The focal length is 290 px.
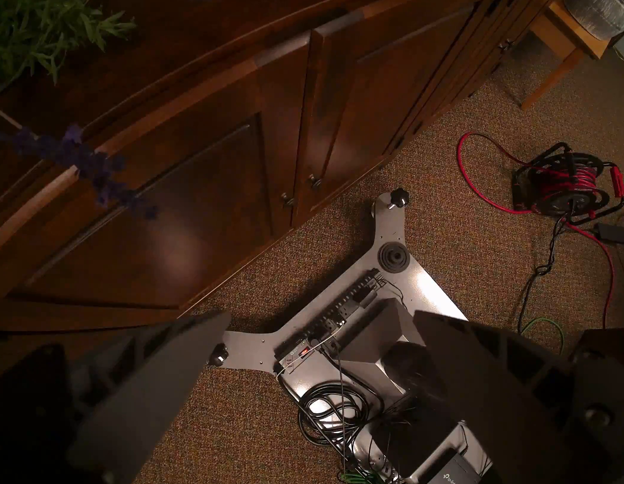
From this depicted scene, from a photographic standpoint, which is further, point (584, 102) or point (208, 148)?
point (584, 102)

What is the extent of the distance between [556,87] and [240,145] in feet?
6.124

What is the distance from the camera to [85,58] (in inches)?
7.36

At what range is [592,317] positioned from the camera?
3.303 ft

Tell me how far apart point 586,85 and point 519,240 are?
50.38 inches

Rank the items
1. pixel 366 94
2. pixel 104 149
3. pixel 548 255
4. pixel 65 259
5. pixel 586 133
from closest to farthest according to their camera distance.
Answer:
pixel 104 149 → pixel 65 259 → pixel 366 94 → pixel 548 255 → pixel 586 133

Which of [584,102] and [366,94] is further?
[584,102]

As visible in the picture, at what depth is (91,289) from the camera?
12.60 inches

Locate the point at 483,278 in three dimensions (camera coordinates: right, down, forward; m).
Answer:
(0.625, 0.135, 0.999)

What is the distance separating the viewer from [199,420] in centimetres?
81.0

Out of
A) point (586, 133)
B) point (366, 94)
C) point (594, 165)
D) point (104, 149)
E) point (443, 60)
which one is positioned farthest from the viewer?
point (586, 133)

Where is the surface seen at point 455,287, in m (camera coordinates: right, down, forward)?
(0.504, 0.163, 0.980)

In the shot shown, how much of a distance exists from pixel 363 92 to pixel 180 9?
0.861 feet

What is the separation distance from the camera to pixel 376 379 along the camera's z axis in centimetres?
72.4

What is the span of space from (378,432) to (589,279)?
1.128 meters

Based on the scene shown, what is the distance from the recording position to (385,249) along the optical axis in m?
0.883

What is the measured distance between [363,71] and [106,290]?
16.85 inches

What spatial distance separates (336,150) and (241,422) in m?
0.808

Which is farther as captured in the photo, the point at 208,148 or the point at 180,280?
the point at 180,280

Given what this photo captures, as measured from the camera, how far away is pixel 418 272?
0.883 m

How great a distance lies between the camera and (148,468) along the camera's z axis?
2.493 ft

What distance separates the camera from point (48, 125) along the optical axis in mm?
173

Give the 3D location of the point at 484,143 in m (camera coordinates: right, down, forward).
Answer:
(0.730, -0.418, 1.137)
